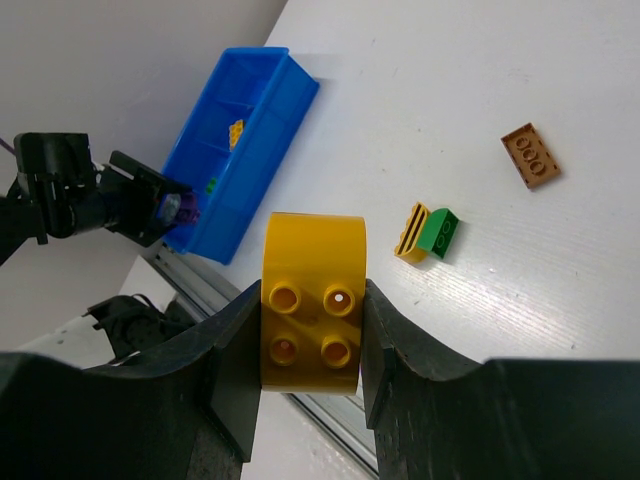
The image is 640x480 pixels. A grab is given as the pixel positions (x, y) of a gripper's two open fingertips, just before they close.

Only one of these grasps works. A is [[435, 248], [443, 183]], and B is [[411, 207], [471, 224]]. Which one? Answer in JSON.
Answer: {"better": "B", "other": "finger_hits_object"}

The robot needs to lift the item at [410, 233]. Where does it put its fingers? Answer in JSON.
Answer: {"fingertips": [[398, 261], [465, 217]]}

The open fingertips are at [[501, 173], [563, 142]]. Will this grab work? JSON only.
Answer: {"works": true}

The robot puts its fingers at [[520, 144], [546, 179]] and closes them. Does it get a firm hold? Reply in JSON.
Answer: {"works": false, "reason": "too_narrow"}

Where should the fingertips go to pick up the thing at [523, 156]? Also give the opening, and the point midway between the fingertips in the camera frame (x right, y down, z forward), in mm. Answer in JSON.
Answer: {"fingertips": [[504, 171], [558, 143]], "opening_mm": 54, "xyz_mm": [201, -79, 387]}

